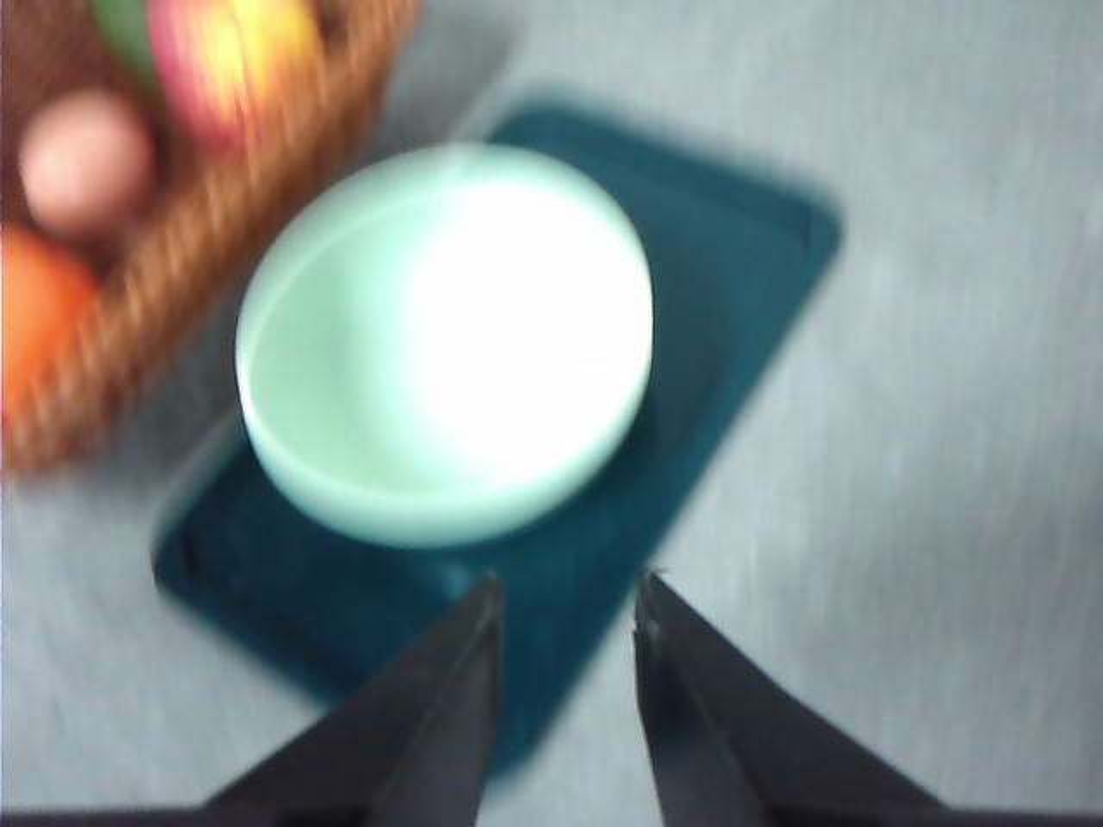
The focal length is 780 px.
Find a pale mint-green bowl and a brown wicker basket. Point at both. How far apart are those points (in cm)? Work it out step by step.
Pale mint-green bowl: pixel (445, 319), depth ≈ 28.7 cm
Brown wicker basket: pixel (219, 207), depth ≈ 28.0 cm
Gap across the image ≈ 8.8 cm
Depth gap = 28.7 − 28.0 = 0.7 cm
Straight-line distance = √(gap across the image² + depth gap²) = √(8.8² + 0.7²) = 8.8 cm
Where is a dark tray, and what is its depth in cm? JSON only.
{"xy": [328, 603], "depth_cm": 27.5}
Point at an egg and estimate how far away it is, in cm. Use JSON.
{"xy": [87, 147], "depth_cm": 31.9}
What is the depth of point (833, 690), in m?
0.248
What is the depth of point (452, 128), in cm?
36.1
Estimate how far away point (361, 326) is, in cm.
27.4
